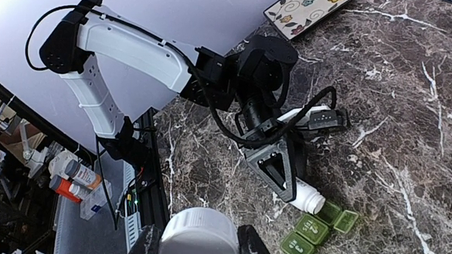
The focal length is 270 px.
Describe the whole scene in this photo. A white and black robot arm reaches over a dark marbled surface, tipping a white bottle toward a green container with compartments. A round white object is held at the bottom edge of the view, and a patterned item lies near the top. Some containers with orange and white parts are visible in the background on the left.
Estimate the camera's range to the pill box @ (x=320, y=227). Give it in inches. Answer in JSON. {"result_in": 11.0}
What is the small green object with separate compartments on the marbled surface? Pillbox
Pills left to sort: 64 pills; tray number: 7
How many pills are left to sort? 64 pills
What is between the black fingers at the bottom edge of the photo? A round white cap
